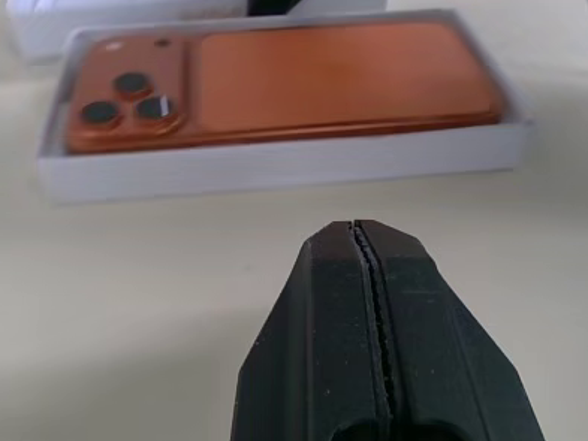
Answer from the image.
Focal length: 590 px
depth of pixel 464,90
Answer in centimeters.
It's 22.3 cm away.
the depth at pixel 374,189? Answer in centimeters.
It's about 21.5 cm away.
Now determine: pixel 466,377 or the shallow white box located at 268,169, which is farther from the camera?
My answer is the shallow white box located at 268,169.
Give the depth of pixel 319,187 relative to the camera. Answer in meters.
0.215 m or so.
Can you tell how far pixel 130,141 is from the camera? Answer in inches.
About 7.9 in.
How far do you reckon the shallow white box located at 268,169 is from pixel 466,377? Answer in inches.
I get 6.0 in.
